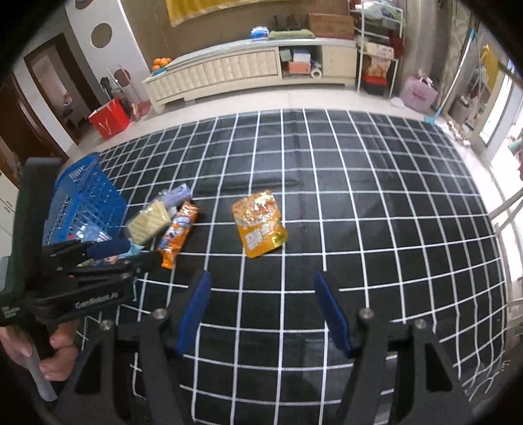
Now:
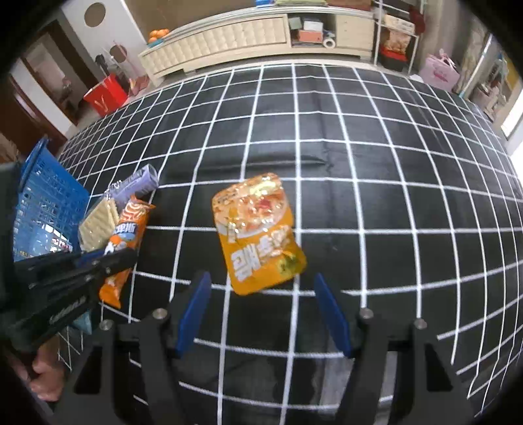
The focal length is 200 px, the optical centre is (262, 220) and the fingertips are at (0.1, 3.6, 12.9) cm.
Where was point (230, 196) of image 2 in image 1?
[243, 204]
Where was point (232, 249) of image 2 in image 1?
[246, 233]
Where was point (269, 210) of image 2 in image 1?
[267, 210]
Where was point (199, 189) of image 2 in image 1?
[222, 201]
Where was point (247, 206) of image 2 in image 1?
[254, 208]
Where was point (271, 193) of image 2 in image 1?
[267, 201]
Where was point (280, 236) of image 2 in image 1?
[273, 223]
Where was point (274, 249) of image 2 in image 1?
[270, 230]
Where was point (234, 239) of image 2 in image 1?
[246, 227]
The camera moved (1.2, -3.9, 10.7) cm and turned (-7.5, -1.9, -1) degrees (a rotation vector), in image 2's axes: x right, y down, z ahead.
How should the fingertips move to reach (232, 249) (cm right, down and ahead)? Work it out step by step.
In image 1: (246, 233)
Lens distortion: small
Corrected for the turn = (246, 233) rotated by (7.5, 1.9, 1) degrees = (253, 207)
Disparity in y = 207 - 249 = -42 px
Pixels from centre = 207 - 220 = -13 px
Depth = (focal length * move down - pixels from centre * move ahead) / disparity = (200 * (-3.9) - (-13) * 10.7) / (-42) = (-780 - (-139.1)) / (-42) = -640.9 / (-42) = 15.3 cm
Right of the camera = (x - centre x) * depth / focal length = (232 - 262) * 15.3 / 200 = -2.3 cm
Down from the camera = (y - centre y) * depth / focal length = (249 - 220) * 15.3 / 200 = 2.2 cm
From the fingertips = (right, down, depth) - fingertips = (-2.3, 2.2, 15.3) - (0.1, 3.6, 12.9) = (-2.4, -1.4, 2.4) cm
Between the fingers? no
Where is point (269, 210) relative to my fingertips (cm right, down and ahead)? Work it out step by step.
In image 1: (267, 210)
Lens distortion: small
Corrected for the turn = (267, 210) rotated by (7.5, 1.9, 1) degrees = (274, 184)
Disparity in y = 184 - 210 = -26 px
Pixels from centre = 184 - 220 = -36 px
Depth = (focal length * move down - pixels from centre * move ahead) / disparity = (200 * (-3.9) - (-36) * 10.7) / (-26) = (-780 - (-385.2)) / (-26) = -394.8 / (-26) = 15.2 cm
Right of the camera = (x - centre x) * depth / focal length = (269 - 262) * 15.2 / 200 = 0.5 cm
Down from the camera = (y - centre y) * depth / focal length = (210 - 220) * 15.2 / 200 = -0.8 cm
From the fingertips = (right, down, depth) - fingertips = (0.5, -0.8, 15.2) - (0.1, 3.6, 12.9) = (0.4, -4.4, 2.3) cm
Between the fingers? no
